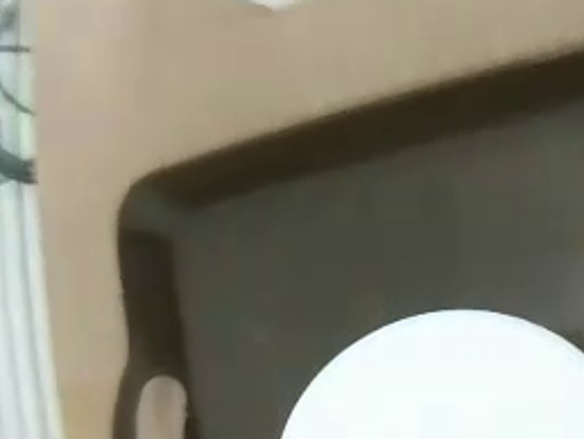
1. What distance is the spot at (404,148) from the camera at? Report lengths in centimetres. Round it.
It's roughly 37 cm from the lens.
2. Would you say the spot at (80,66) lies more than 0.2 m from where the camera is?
Yes
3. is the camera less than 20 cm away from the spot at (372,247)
No
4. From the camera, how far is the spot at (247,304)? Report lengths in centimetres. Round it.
Somewhere near 41 cm.
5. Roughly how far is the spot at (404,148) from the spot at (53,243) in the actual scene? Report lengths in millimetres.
It's about 229 mm.
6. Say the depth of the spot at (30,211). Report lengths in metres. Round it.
Approximately 0.69 m.
